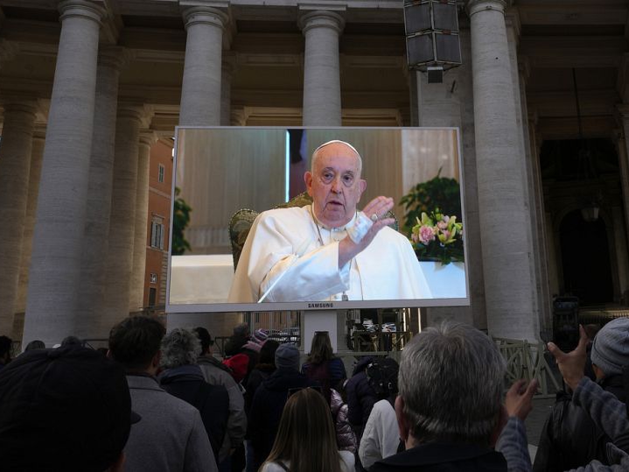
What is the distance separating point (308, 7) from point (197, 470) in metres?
16.4

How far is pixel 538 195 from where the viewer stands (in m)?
22.6

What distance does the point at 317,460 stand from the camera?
258 centimetres

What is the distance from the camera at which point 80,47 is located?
1520 cm

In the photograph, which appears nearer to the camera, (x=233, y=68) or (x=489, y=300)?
(x=489, y=300)

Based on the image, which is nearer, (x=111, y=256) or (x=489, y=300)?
(x=489, y=300)

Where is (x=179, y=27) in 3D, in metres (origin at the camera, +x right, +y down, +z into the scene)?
(-4.82, -7.45, 18.80)

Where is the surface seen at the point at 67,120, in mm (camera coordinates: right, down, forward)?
(-6945, -3250, 14717)

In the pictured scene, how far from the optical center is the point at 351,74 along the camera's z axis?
21.9m

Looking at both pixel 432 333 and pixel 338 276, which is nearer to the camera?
pixel 432 333

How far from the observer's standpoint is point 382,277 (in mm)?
12099

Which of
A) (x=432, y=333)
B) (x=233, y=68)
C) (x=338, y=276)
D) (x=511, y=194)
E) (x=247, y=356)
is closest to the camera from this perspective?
(x=432, y=333)

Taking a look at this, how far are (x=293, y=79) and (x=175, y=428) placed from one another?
843 inches

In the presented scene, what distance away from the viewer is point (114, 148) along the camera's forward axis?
2018cm

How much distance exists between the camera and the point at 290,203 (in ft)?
42.4

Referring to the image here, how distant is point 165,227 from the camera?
41586mm

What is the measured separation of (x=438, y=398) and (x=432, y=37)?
1456 cm

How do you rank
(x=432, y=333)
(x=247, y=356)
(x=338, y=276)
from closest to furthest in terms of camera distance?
(x=432, y=333) < (x=247, y=356) < (x=338, y=276)

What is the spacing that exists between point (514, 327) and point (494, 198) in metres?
3.44

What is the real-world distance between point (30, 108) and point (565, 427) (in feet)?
80.7

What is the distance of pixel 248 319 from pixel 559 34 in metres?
15.2

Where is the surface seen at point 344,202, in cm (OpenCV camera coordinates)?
(71, -80, 1276)

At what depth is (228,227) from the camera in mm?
12911
